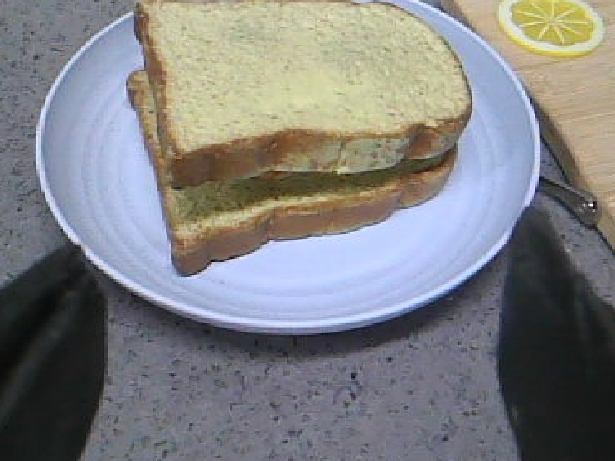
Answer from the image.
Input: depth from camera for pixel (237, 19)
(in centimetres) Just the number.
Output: 36.4
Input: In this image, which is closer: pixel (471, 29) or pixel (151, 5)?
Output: pixel (151, 5)
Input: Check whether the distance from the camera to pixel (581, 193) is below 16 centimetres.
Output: no
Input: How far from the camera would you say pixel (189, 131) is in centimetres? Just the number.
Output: 30.5
